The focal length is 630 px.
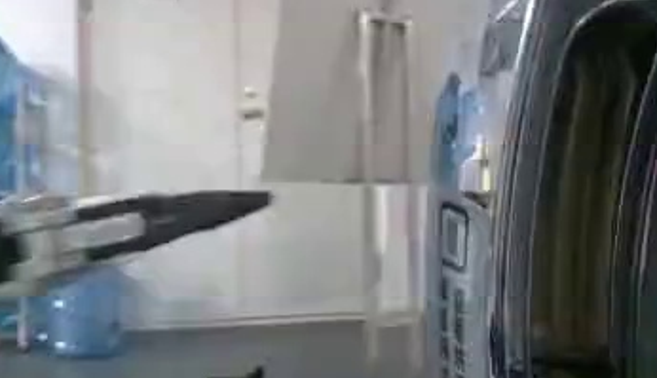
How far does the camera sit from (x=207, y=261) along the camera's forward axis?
11.127 feet

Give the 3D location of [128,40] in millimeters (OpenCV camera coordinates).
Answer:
(-1054, -774, 3432)

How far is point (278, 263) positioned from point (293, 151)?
209.9 centimetres

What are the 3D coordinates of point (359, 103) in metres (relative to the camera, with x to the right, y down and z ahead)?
(0.072, -0.189, 1.430)

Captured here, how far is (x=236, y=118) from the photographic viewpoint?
3463 millimetres

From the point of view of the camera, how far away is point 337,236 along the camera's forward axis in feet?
11.420

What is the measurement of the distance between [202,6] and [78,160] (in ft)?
3.431

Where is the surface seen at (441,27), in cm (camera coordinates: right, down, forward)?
(25.9, -36.5, 145.2)

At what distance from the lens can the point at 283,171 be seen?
4.637 feet

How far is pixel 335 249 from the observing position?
3.476m

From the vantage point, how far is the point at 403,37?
1.430 m

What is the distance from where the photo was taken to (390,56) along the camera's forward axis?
4.686 ft

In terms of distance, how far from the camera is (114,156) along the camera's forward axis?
3.386 m

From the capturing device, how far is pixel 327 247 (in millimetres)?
3474
